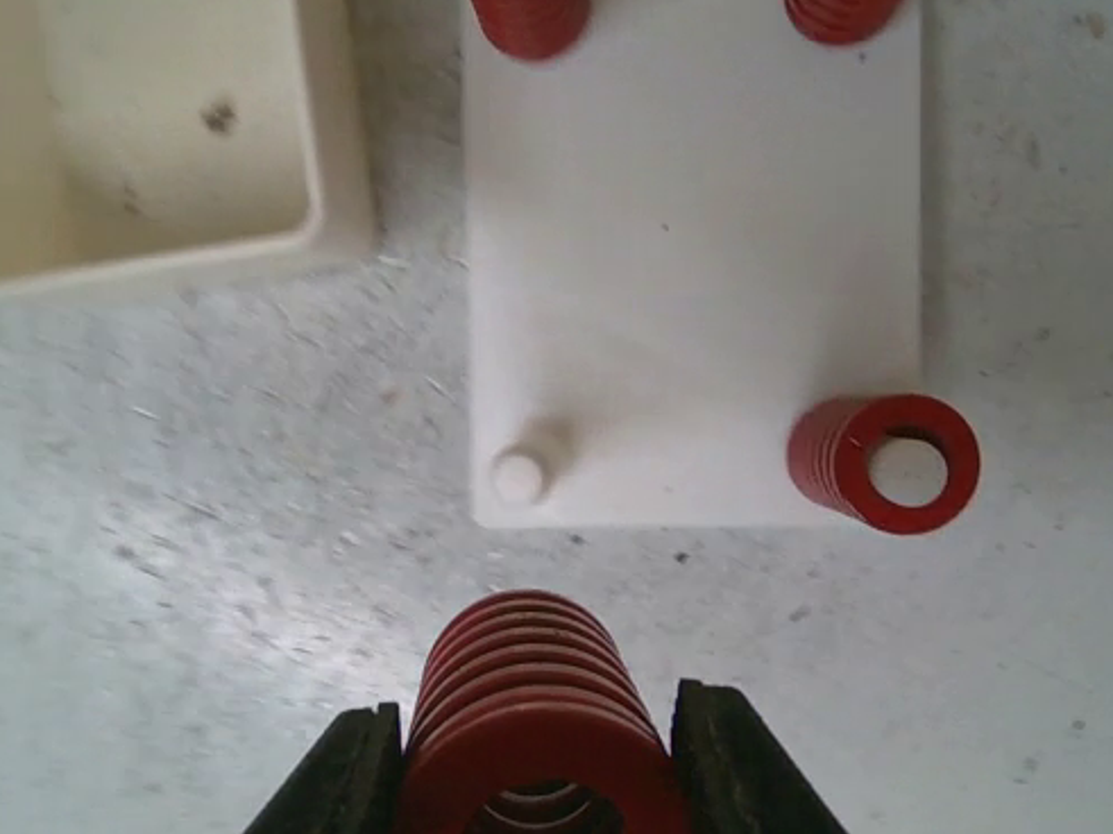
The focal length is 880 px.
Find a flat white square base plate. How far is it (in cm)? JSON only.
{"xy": [694, 239], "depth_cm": 23.8}
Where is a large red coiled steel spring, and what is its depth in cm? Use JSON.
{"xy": [538, 724], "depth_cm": 8.4}
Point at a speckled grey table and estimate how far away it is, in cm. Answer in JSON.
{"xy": [139, 554], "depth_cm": 27.2}
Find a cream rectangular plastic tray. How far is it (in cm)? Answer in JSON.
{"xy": [327, 125], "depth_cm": 20.5}
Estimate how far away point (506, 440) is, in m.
0.245
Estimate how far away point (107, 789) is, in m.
0.275
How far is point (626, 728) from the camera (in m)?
0.085
